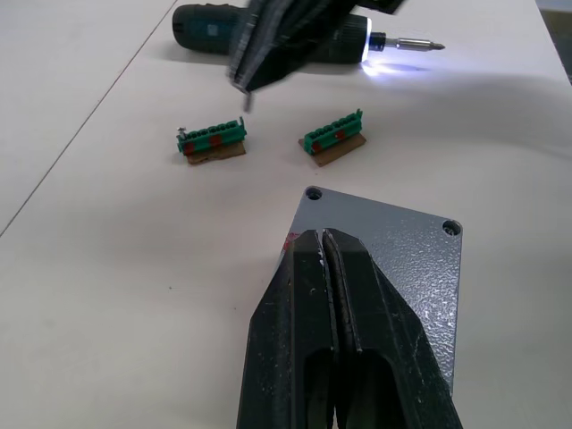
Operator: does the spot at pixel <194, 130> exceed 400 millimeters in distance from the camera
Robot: no
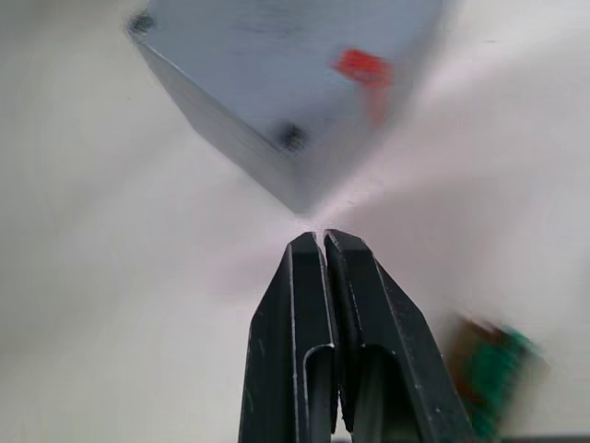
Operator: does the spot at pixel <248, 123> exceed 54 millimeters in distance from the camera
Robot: yes
